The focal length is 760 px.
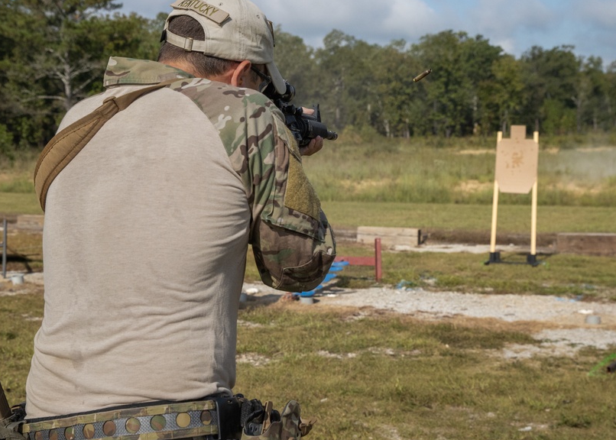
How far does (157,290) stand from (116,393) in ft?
0.83

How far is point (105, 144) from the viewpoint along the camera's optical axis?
5.79ft

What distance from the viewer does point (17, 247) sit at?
42.8ft

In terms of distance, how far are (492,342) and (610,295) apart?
3.28 m

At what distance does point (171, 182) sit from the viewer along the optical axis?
1.71 meters

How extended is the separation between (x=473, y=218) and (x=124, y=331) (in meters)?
18.4

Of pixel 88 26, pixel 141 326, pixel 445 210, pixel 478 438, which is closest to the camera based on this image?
pixel 141 326

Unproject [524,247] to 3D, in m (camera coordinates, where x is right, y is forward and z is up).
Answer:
(4.19, 14.69, -0.54)

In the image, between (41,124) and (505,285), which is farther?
(41,124)

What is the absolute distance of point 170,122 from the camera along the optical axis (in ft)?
5.72

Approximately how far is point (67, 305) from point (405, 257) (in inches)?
454

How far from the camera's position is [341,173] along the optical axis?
2791cm

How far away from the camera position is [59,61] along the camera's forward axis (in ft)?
131

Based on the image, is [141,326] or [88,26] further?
[88,26]

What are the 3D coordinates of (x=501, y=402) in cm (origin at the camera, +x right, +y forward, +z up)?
(144, 563, -135)

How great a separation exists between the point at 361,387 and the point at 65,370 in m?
4.34

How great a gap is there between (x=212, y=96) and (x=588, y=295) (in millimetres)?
9093

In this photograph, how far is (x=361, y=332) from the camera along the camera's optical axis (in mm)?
7712

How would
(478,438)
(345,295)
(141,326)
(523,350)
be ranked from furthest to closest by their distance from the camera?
(345,295), (523,350), (478,438), (141,326)

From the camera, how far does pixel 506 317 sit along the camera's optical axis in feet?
28.3

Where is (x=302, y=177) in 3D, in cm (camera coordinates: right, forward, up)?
(-1, 180, 10)

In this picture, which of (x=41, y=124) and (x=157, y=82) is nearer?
(x=157, y=82)

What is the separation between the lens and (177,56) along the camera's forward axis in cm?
192
